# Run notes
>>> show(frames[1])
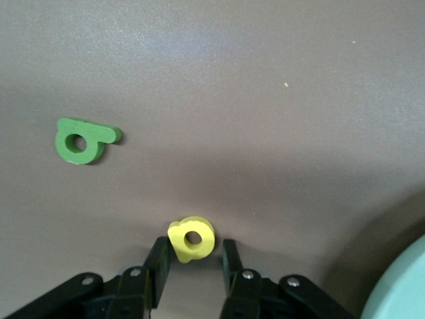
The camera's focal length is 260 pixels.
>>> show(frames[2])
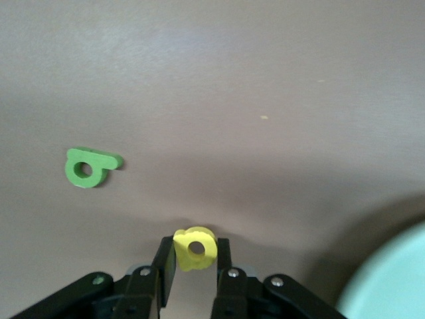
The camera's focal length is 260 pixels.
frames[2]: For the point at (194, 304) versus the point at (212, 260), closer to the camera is the point at (212, 260).
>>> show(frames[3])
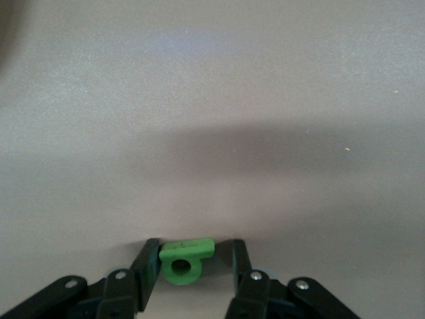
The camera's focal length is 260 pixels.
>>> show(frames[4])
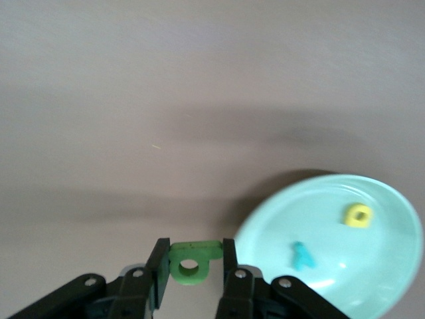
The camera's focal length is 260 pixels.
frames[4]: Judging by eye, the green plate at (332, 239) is 10.7 inches from the camera.
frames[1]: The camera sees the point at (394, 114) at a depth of 5.5 inches.
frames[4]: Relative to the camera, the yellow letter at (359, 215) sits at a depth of 10.3 inches.
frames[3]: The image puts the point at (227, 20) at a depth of 5.3 inches.
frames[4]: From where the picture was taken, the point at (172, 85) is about 8.5 inches away.
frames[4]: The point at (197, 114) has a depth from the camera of 8.8 inches.
